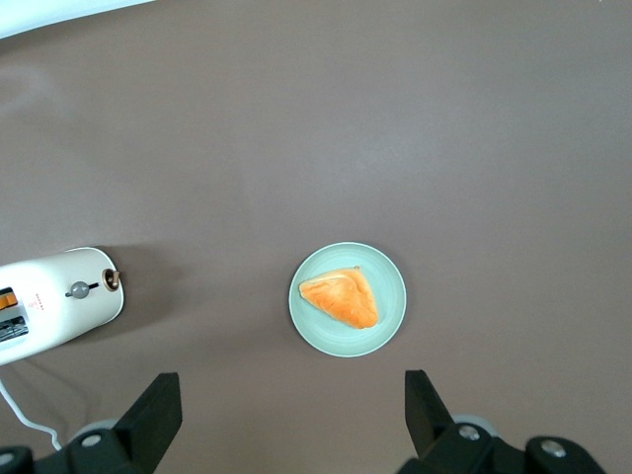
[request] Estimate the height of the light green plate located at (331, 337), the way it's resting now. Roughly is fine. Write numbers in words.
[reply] two centimetres
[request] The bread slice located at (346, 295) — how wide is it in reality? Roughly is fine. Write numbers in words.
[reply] nine centimetres
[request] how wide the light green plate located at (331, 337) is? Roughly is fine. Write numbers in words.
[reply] twenty centimetres
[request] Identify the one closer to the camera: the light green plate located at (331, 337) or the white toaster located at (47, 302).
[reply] the white toaster
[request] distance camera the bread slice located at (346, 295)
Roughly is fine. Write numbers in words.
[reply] sixty-two centimetres
